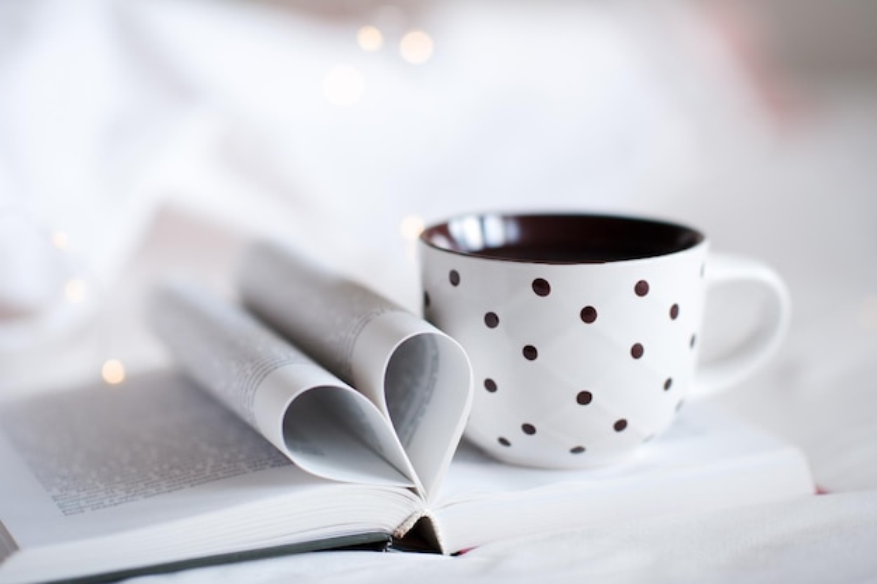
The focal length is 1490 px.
From the spot at x=653, y=465 to the white ceramic cup at x=584, y=328 it is 5.9 centimetres.
The image puts the spot at x=442, y=412 at a depth of 49.7 centimetres.
The real-world distance between the spot at x=547, y=490 and the cup handle at x=761, y=334 is approximately 11.1 centimetres.
The distance separating the folded book page at x=279, y=388 and the spot at x=363, y=315 is roughly 4.3 centimetres.
The white ceramic cup at x=584, y=328 sits 48.7 centimetres from the camera.
The depth of the spot at x=653, y=465 is 51.1 centimetres.
The distance between the lens and the cup handle at x=761, y=334 is 55.0 centimetres.
